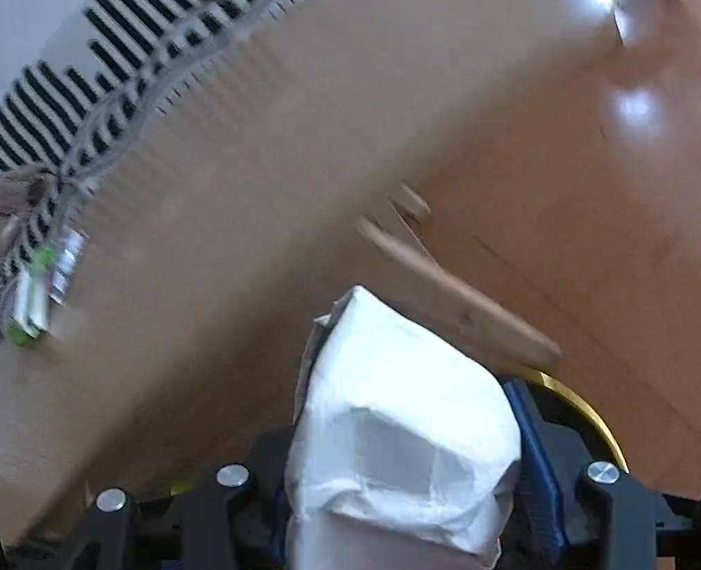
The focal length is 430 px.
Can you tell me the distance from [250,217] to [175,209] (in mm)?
113

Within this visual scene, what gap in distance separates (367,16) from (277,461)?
0.355m

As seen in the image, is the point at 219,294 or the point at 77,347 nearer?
the point at 219,294

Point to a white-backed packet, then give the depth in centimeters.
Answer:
(396, 460), 7.8 centimeters

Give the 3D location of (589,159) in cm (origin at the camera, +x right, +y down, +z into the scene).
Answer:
(42.3, -23.1, 65.4)

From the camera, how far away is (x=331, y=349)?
0.301 ft

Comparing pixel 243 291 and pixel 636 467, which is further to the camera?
pixel 636 467

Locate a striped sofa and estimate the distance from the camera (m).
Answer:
(153,10), 1.242 m

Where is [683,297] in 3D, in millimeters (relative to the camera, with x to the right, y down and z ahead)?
(453, 16, 454)

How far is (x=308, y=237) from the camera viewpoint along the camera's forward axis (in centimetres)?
18.7

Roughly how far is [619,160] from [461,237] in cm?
32.7

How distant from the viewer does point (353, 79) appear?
24.8 cm

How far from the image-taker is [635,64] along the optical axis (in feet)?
2.331

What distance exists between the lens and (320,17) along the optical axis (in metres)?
0.395

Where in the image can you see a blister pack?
[36,287]

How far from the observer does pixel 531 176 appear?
70.7cm

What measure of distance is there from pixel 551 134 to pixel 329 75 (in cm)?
63.6

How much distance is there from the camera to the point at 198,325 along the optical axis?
7.90 inches

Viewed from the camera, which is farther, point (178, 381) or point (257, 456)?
point (178, 381)

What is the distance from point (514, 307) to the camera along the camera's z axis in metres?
0.597
